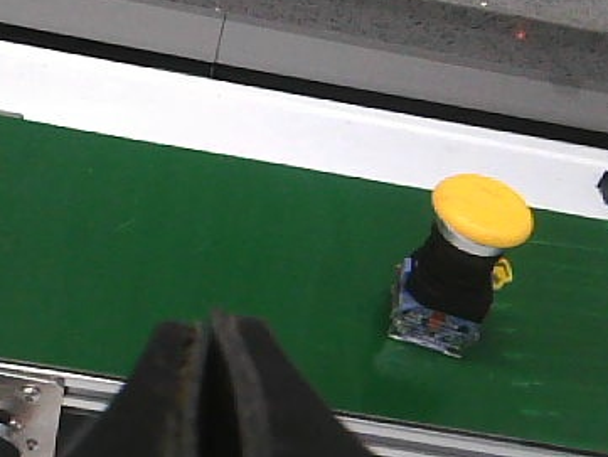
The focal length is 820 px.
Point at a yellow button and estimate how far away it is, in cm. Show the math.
Pixel: (480, 208)
Edges: (435, 188), (531, 232)
Size in pixels = √((531 − 435)² + (232 − 188)²) = 106 px
Actual size ≈ 3.9 cm
Distance from the camera = focal length × actual size / size in pixels = 820 × 3.9 / 106 = 30.2 cm
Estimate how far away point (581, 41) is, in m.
0.569
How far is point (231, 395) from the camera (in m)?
0.099
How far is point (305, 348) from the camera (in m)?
0.346
